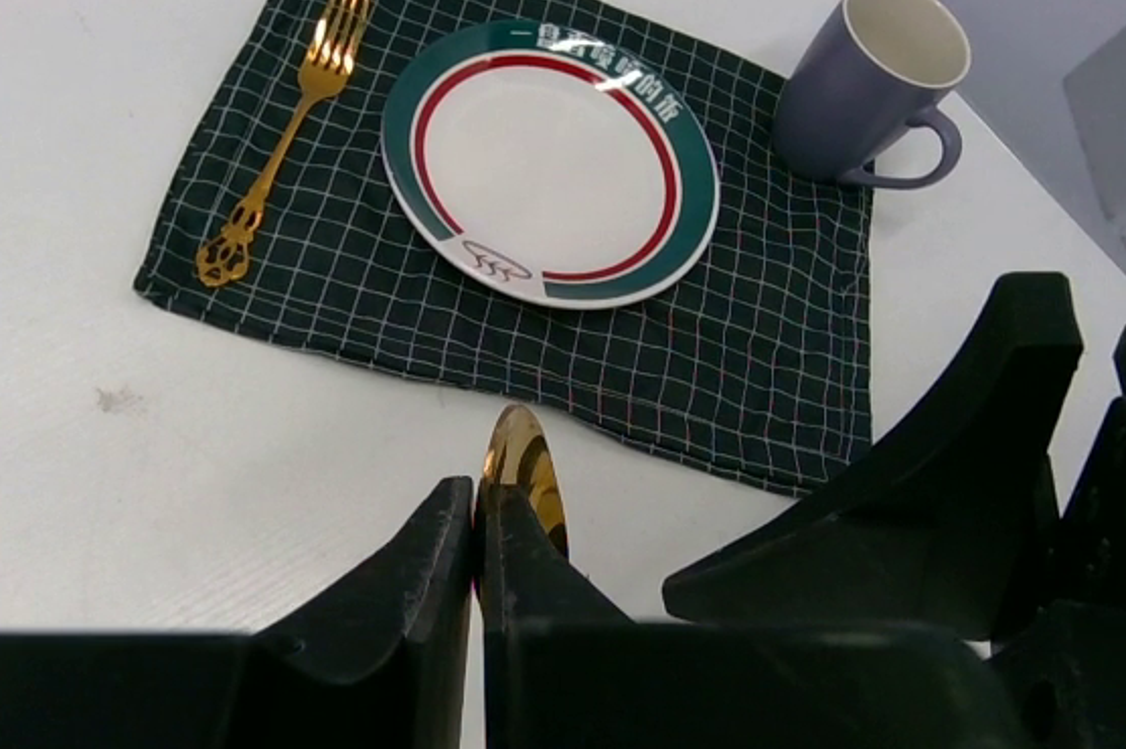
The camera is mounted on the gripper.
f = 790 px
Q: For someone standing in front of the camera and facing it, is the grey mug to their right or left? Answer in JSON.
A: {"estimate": "left"}
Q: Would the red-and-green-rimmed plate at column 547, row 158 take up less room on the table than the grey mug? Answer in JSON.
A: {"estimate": "no"}
